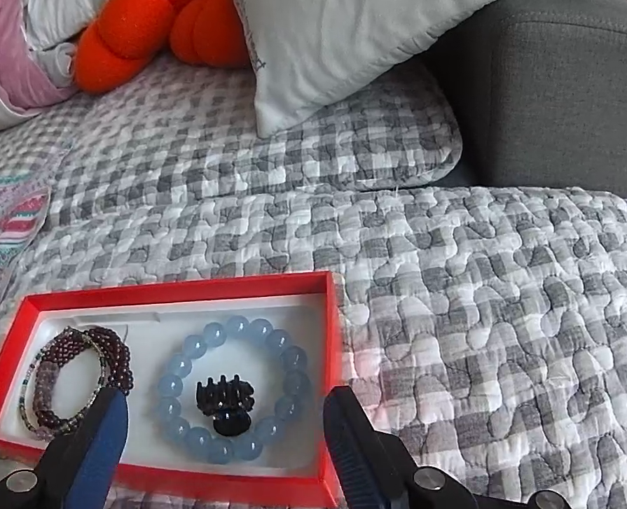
The quilt seen at (487, 339) is how far from the camera? Use mm. A rough figure will do. Don't use digits.
two hundred twenty-one millimetres
Give an estimate of the distance between the quilt seen at (487, 339) and the point at (539, 201). Use mm. A rough figure will do. Don't use digits.
one hundred twenty-seven millimetres
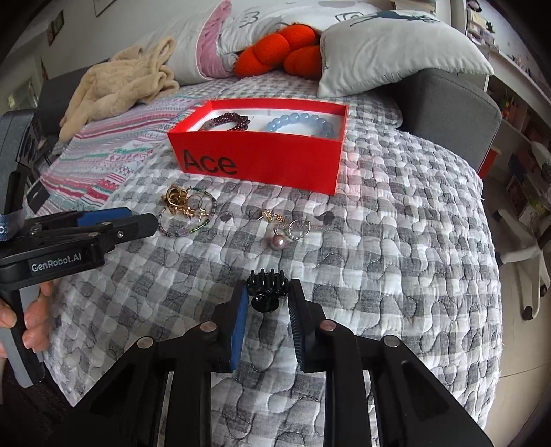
The pearl seen at (279, 240) is how far from the camera? Use mm. A rough figure will do. Don't use digits.
one hundred fifty-six millimetres
Give an estimate of the distance between the orange cushion seen at (282, 51) and the point at (243, 312). Use mm. A rough figure will do. Don't use digits.
seven hundred seventy-three millimetres
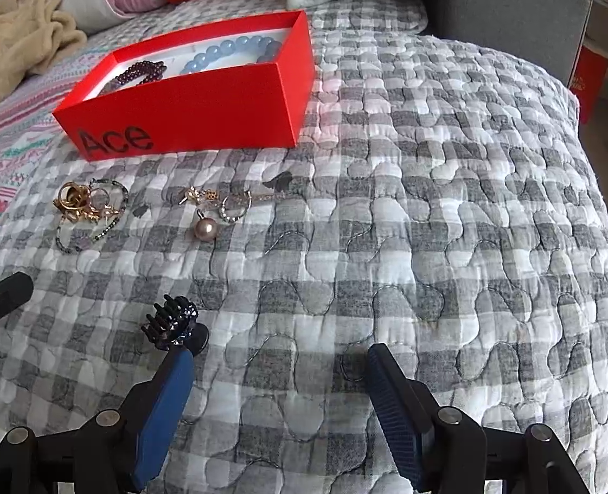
The round pearl drop seen at (204, 229) is how far from the camera? Use mm. A rough figure will do. Don't use digits.
one hundred sixty millimetres
Give an estimate of the distance between the round pearl drop seen at (204, 229) and the point at (57, 205). Use mm. A rough figure will do. Don't use digits.
one hundred twenty-four millimetres
